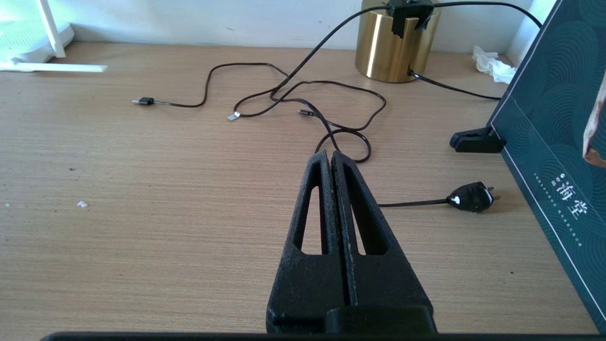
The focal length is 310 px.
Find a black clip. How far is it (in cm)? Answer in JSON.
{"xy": [475, 141], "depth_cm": 40.8}
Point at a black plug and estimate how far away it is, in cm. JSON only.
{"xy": [471, 197], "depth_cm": 34.5}
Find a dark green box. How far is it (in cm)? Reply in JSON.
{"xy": [558, 141], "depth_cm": 31.9}
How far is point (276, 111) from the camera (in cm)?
46.2
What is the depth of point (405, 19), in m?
0.439
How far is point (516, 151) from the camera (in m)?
0.388
